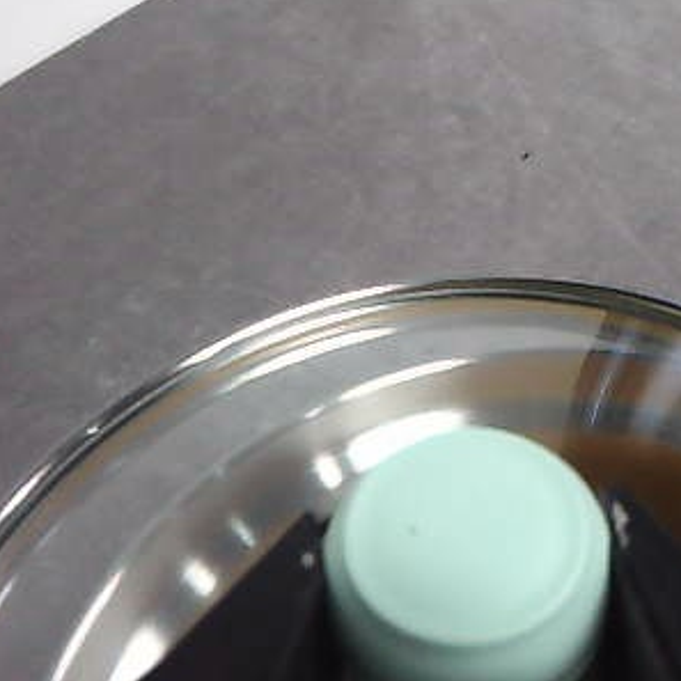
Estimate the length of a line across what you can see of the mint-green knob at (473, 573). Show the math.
True span ≈ 2.7 cm
Endpoints: (329, 573), (606, 573)
Span in the image = 606 - 329 = 277 px
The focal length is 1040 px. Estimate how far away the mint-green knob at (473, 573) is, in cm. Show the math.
Depth = focal length * true span / span in the image = 1040 * 2.7 / 277 = 10.1 cm
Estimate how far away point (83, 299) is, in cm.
44.3
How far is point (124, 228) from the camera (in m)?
0.476
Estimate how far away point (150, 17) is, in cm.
62.6
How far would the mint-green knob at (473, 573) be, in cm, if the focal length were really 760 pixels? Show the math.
Depth = focal length * true span / span in the image = 760 * 2.7 / 277 = 7.4 cm
